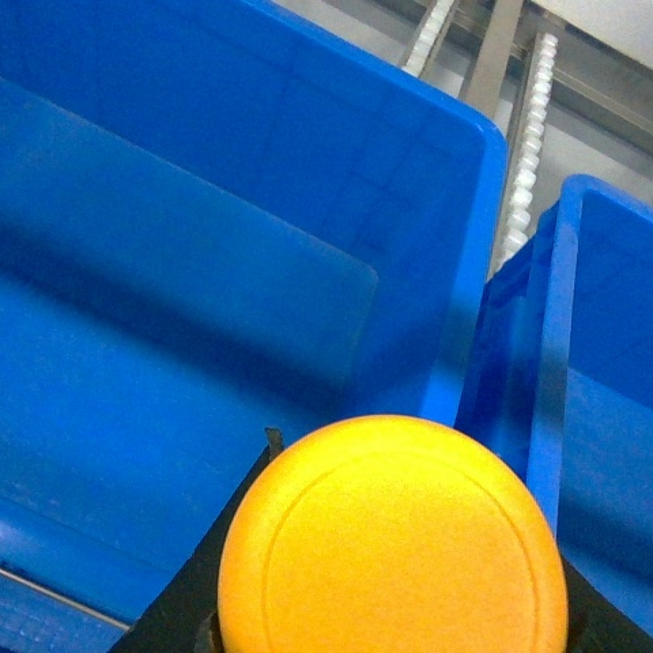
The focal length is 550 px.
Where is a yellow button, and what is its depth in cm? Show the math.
Position in the image: (393, 538)
Opposite edges: (227, 534), (551, 534)
Apparent size = 551 - 227 = 324 px
Actual size: about 3.8 cm
Distance = focal length * actual size / apparent size = 550 * 3.8 / 324 = 6.5 cm
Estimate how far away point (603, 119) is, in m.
0.867
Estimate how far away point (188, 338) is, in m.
0.384
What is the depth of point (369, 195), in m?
0.400
